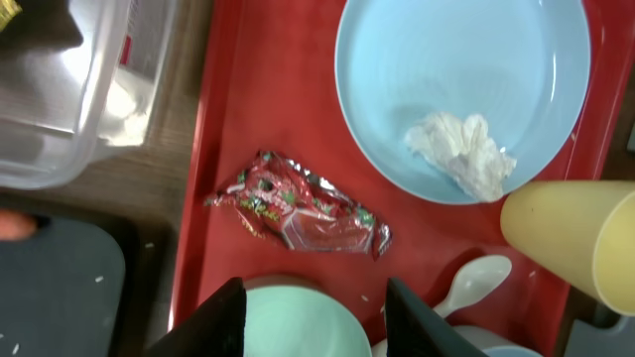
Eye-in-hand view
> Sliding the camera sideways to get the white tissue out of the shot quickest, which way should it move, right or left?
left
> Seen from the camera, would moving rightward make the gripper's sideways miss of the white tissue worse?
no
